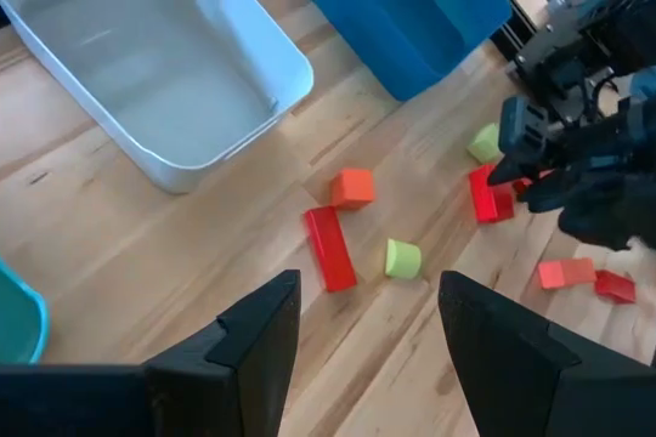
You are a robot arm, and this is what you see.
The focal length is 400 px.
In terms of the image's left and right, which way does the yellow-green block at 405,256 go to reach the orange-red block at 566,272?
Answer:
Right
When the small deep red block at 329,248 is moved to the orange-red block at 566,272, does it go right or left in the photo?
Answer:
Right
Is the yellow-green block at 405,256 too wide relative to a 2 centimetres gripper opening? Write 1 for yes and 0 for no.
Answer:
1
